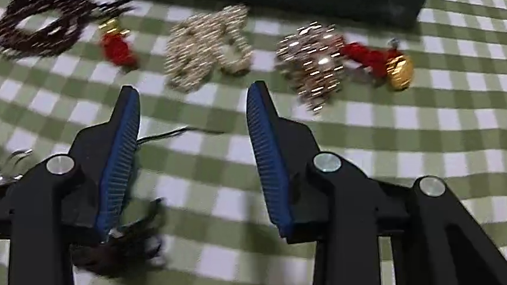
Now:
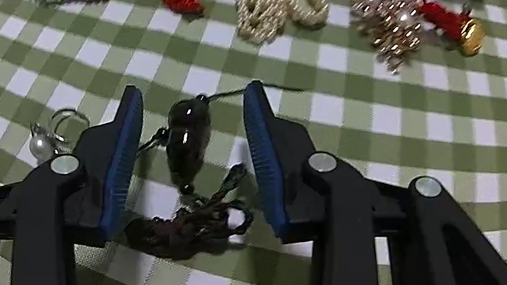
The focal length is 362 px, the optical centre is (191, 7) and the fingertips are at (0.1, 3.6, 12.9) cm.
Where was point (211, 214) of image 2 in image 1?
[132, 240]
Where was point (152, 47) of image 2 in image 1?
[92, 97]
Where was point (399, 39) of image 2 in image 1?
[319, 82]
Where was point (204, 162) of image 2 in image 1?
[132, 196]
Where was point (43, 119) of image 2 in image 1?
[2, 159]
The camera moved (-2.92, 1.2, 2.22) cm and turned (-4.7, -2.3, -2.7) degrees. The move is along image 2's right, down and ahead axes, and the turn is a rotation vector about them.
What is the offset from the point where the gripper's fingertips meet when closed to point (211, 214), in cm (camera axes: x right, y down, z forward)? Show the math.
Same point in image 1: (132, 240)
Lens distortion: too large to triangulate
Estimated depth ~ 11.0 cm
Right of the camera ~ 0.7 cm
Down from the camera ~ 7.2 cm
From the fingertips = (right, down, depth) - fingertips = (0.7, 7.2, 11.0) - (0.1, 3.6, 12.9) = (0.6, 3.6, -1.9) cm
Between the fingers? no
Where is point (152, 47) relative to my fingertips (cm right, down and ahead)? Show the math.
Same point in image 1: (92, 97)
Lens distortion: too large to triangulate
Estimated depth ~ 17.3 cm
Right of the camera = (x - centre x) * depth / focal length = (152 - 191) * 17.3 / 362 = -1.9 cm
Down from the camera = (y - centre y) * depth / focal length = (47 - 7) * 17.3 / 362 = 1.9 cm
From the fingertips = (right, down, depth) - fingertips = (-1.9, 1.9, 17.3) - (0.1, 3.6, 12.9) = (-2.0, -1.7, 4.4) cm
Between the fingers? no
